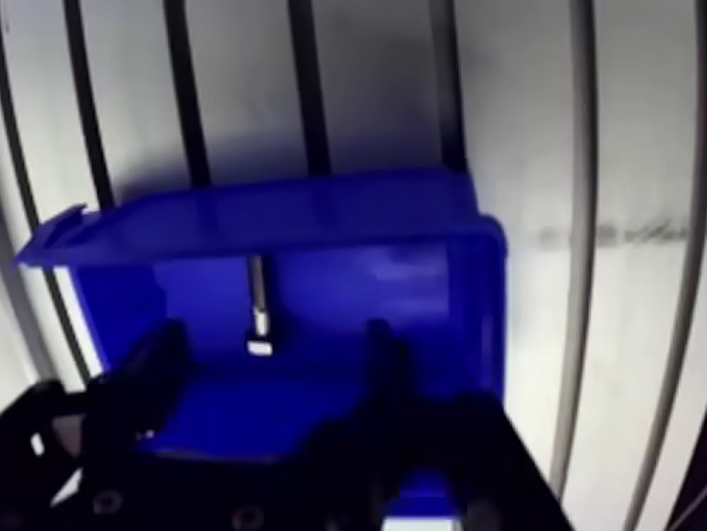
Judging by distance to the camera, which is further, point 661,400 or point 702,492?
point 702,492

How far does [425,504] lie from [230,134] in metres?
0.153

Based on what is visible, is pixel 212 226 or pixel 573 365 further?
pixel 573 365

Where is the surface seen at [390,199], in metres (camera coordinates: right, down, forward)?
(0.011, -0.020, 0.163)

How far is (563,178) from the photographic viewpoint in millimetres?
188

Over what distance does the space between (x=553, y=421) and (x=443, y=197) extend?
0.133m

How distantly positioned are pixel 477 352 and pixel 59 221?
6.22 inches

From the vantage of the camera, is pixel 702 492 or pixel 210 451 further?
pixel 702 492

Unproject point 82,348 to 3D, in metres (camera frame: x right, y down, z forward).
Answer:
(-0.145, 0.043, 0.260)

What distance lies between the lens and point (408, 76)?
0.602 feet

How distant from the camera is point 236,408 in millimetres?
218

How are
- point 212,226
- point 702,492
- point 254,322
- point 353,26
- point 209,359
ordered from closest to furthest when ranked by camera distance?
point 212,226
point 353,26
point 254,322
point 209,359
point 702,492

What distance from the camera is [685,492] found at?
1.408m

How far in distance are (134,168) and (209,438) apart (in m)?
0.116

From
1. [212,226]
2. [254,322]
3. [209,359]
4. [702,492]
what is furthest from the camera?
[702,492]

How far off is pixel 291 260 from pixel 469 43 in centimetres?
10.8

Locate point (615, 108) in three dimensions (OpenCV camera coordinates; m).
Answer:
(0.095, -0.058, 0.174)

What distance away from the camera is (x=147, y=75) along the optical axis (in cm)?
19.7

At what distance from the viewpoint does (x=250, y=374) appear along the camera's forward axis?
23.8cm

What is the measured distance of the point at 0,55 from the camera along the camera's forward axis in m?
0.205

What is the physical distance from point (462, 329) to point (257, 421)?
0.297 ft

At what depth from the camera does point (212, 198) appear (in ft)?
0.625

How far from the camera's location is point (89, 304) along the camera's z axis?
20.5cm
